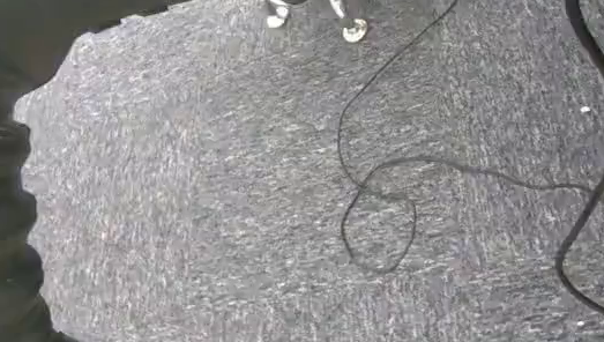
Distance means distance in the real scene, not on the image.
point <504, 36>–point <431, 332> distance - 17.7 in
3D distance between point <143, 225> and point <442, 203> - 24.8 in
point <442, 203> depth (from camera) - 27.3 in
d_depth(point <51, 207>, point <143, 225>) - 8.3 in
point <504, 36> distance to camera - 28.4 in
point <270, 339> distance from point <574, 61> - 24.0 in
